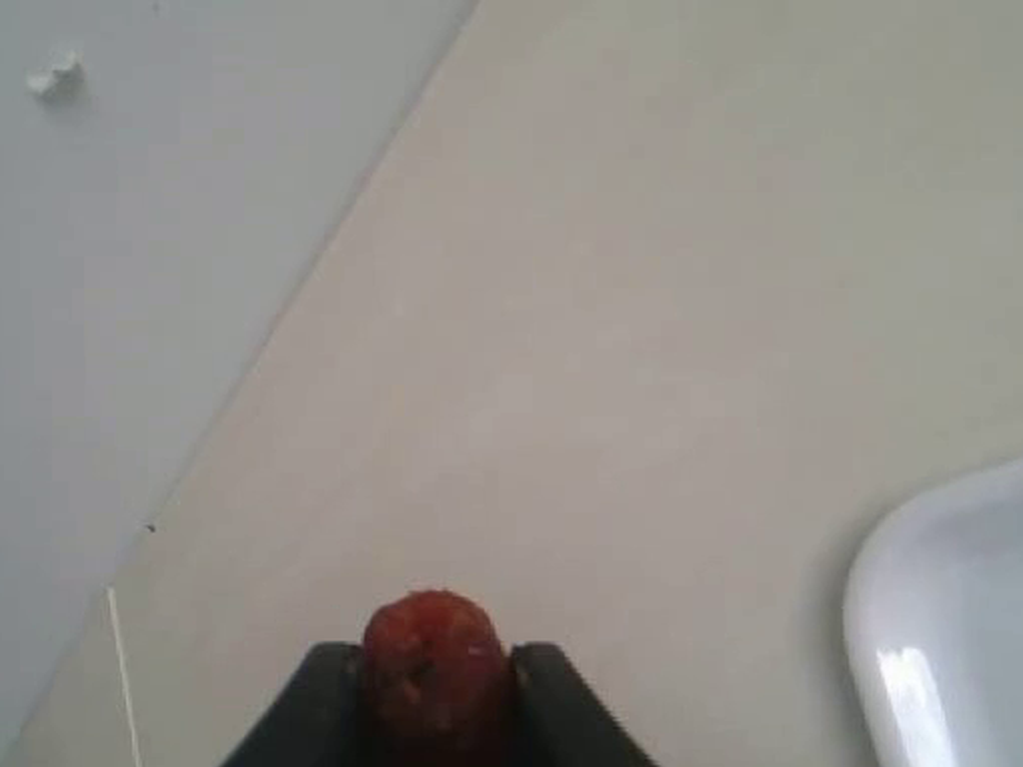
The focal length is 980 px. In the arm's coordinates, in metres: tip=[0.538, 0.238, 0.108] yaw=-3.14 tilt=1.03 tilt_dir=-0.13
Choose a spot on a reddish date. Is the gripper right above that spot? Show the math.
Reddish date: pixel (433, 709)
Spot straight below the gripper: (1002, 539)
Gap right in the picture ≈ 0.013 m (measured parallel to the ground, though from here the point appears left of the landing spot)
Gap up in the picture ≈ 0.007 m (measured parallel to the ground, though from here the point appears below the landing spot)
Picture right, in the arm's axes = (cos(yaw), sin(yaw)) = (cos(-3.14), sin(-3.14)) = (-1.000, -0.002)
Picture up, in the arm's axes = (-sin(yaw), cos(yaw)) = (0.002, -1.000)
Move = gap right * picture right + gap up * picture up = 0.013 * (-1.000, -0.002) + 0.007 * (0.002, -1.000) = (-0.013, -0.007) m
Goal = tip + move = (0.538, 0.238) + (-0.013, -0.007) = (0.525, 0.231) m
Length of the move = sqrt((-0.013)^2 + (-0.007)^2) = 0.015 m
Lined up (within 0.02 m)? 0.015 < 0.02, so yes
